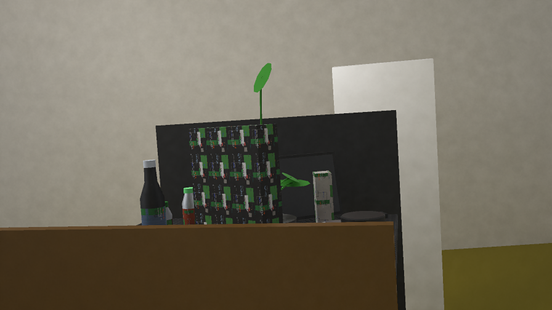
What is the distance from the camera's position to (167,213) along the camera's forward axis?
1361 millimetres

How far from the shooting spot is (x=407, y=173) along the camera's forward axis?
2552mm

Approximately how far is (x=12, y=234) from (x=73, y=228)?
0.306 ft

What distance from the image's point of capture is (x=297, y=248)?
62.1cm

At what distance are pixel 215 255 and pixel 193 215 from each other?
801mm

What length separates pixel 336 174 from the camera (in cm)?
159.0

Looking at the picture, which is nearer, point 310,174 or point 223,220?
point 223,220

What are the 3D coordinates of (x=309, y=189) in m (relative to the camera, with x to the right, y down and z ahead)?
(0.101, 0.102, 1.552)

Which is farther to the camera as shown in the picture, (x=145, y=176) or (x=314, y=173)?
(x=145, y=176)

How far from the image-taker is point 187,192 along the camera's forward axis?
4.698ft

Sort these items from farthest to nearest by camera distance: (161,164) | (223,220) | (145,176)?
1. (161,164)
2. (145,176)
3. (223,220)

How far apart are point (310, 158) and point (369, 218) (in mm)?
729

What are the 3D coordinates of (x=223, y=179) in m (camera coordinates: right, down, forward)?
(-0.096, 0.045, 0.948)

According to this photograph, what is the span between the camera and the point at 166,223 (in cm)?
128.6

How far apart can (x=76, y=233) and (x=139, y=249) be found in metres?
0.093

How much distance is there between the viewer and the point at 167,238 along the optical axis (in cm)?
66.0

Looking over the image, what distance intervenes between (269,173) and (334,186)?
2.316ft

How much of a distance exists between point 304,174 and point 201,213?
601mm

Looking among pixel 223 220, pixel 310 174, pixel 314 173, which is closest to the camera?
pixel 223 220

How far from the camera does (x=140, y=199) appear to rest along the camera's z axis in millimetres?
1267

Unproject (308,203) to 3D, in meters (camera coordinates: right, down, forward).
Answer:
(0.098, 0.146, 1.545)

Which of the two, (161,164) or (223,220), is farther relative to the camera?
(161,164)

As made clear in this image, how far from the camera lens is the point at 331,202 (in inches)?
42.64
